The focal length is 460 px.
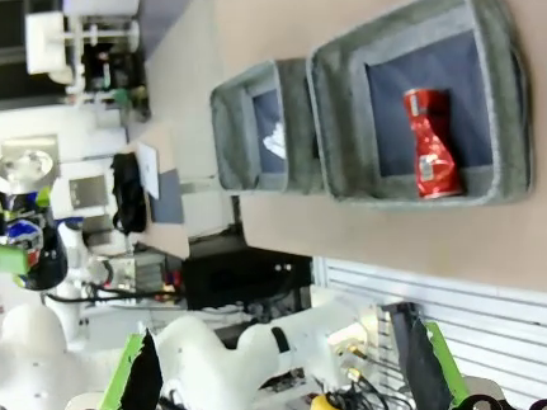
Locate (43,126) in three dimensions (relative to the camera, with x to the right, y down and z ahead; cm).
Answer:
(-303.3, -106.7, 560.4)

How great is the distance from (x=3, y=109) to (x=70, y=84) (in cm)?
105.6

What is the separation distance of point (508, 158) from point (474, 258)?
15.9cm

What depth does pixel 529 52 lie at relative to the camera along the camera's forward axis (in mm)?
415

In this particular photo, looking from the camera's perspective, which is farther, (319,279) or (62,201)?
(62,201)

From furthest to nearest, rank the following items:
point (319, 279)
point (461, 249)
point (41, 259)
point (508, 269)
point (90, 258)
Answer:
point (90, 258), point (319, 279), point (461, 249), point (508, 269), point (41, 259)

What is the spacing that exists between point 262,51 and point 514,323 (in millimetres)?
680

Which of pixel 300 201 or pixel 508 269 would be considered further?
pixel 300 201

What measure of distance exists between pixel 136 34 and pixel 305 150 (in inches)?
203.34

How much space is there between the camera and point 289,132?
27.97 inches

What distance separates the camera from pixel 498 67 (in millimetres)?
404

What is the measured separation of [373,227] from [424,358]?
0.576 meters

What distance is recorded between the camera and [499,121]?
0.398 metres

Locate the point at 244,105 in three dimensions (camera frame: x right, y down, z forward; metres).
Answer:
(-0.060, -0.208, 0.964)

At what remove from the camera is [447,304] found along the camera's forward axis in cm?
74.9

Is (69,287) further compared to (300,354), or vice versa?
(69,287)

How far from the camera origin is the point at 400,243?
638mm

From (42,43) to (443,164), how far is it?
5473mm

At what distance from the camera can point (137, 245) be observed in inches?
102.81

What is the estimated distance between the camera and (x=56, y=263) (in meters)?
0.360

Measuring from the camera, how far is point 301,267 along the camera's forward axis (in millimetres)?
2262

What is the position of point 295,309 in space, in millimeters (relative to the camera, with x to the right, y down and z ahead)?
(128, 602, 2652)

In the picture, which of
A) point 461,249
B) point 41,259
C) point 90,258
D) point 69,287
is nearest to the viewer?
point 41,259
